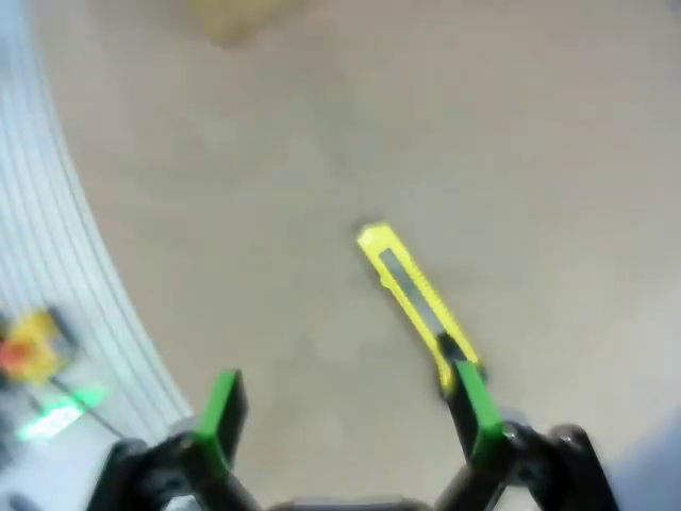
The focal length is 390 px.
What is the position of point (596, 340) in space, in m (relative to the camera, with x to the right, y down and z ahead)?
(0.209, 0.063, 0.263)

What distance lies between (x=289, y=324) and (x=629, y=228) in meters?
0.279

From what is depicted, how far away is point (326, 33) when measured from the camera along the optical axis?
0.240m

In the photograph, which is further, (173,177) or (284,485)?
(284,485)

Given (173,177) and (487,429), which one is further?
(173,177)

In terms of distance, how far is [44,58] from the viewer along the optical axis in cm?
24.1

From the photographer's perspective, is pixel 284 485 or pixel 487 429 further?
pixel 284 485

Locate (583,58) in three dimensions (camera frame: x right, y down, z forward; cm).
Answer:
(19.5, -16.4, 23.4)

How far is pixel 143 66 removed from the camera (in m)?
0.244

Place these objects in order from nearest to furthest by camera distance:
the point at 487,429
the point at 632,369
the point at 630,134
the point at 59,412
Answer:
the point at 487,429 < the point at 630,134 < the point at 632,369 < the point at 59,412

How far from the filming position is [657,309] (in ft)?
0.847

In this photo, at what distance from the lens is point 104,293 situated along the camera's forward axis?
40.0 cm

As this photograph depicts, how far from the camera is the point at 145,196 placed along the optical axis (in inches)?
10.08

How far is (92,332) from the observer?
40.6 centimetres

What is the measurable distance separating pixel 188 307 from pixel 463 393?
209mm

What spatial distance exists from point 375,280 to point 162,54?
0.235 meters

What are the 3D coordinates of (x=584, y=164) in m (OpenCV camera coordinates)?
(0.185, -0.075, 0.246)

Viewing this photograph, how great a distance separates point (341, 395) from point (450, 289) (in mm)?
110

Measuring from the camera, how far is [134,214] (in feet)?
0.844

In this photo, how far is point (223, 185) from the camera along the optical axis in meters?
0.255

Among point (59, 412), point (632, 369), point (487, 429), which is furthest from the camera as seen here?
point (59, 412)

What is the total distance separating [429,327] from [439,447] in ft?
0.347

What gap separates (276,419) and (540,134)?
290 millimetres
